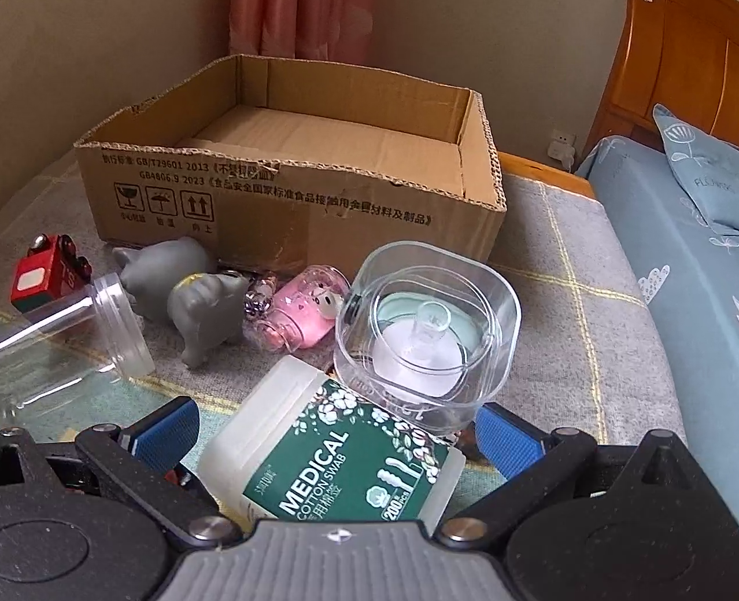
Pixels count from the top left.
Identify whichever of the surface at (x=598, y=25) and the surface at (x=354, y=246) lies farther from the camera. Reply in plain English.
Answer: Farther: the surface at (x=598, y=25)
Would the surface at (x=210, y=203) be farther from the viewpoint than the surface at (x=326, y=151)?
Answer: No.
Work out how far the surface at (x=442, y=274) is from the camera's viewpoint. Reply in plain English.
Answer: 7.6in, roughly.
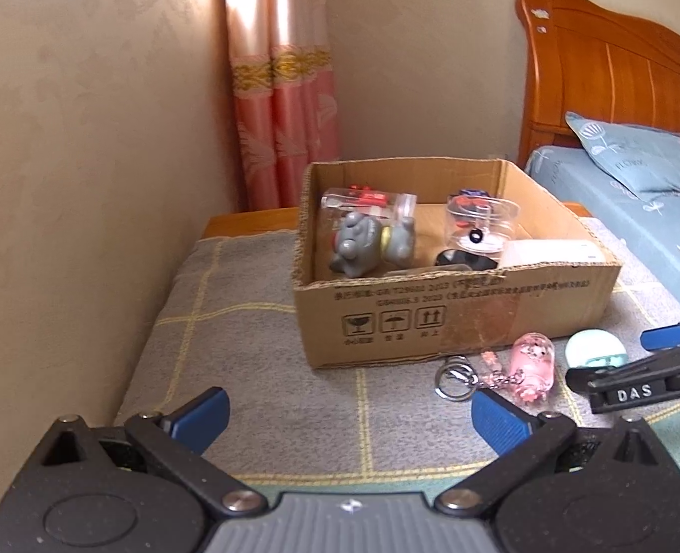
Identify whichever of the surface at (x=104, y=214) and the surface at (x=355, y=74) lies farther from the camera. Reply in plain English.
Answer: Farther: the surface at (x=355, y=74)
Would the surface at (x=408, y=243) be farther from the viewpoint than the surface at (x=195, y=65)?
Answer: No.
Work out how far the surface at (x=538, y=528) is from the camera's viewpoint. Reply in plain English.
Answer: 1.7in, roughly.
